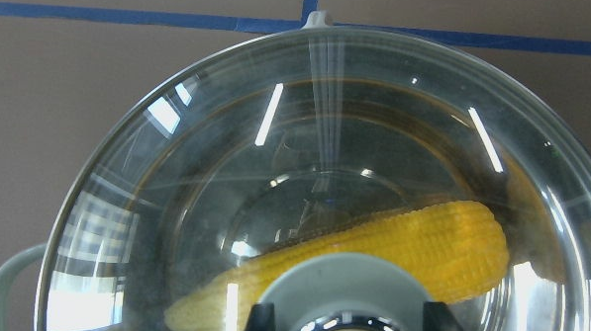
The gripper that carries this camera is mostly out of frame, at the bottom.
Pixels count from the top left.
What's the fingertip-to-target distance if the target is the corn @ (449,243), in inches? 3.3in.
